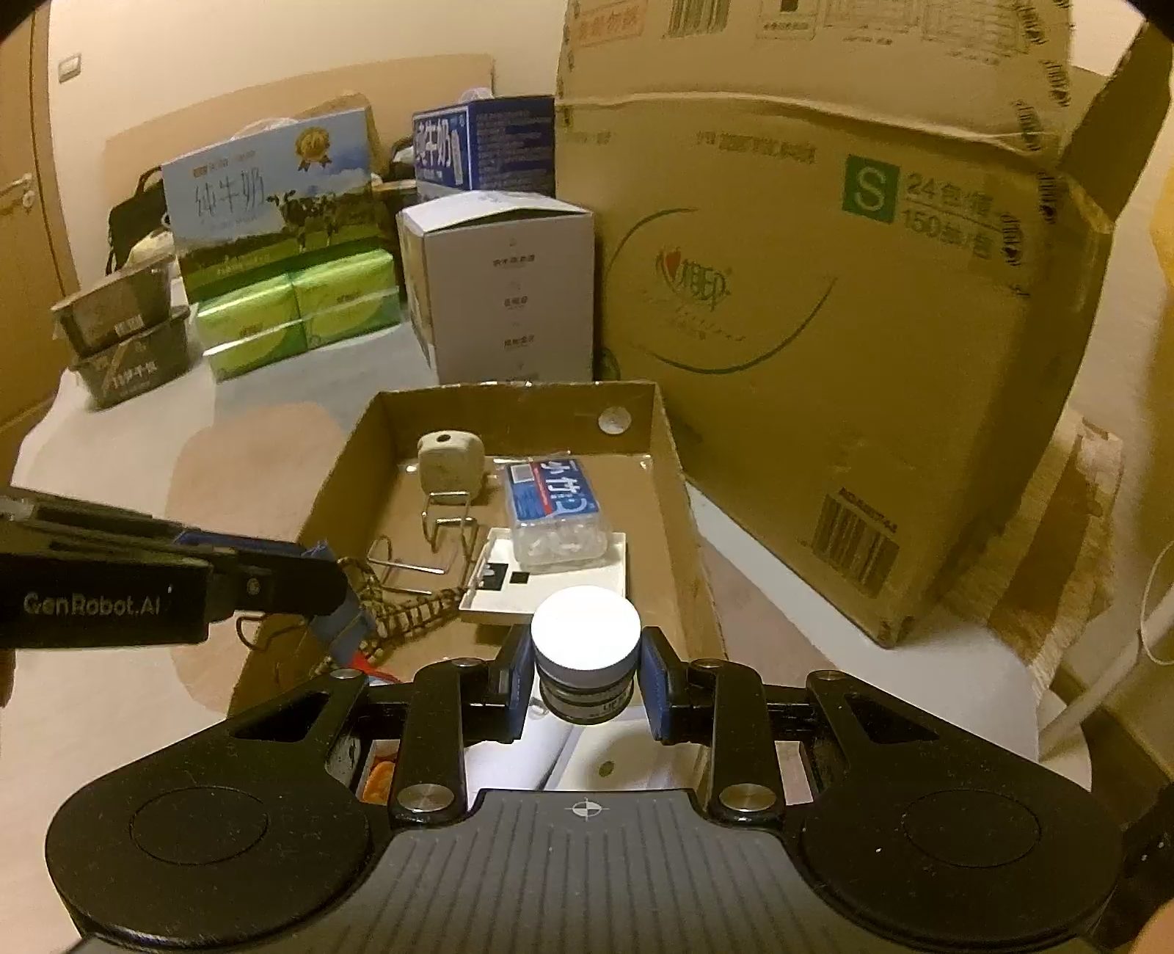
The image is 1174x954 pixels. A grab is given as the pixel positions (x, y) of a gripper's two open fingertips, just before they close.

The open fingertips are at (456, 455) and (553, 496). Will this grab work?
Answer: No

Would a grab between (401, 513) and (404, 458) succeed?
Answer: No

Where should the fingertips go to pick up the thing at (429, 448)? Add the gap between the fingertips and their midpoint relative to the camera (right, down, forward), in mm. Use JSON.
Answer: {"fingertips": [[413, 471], [495, 474]], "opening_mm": 62, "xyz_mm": [-93, -25, 380]}

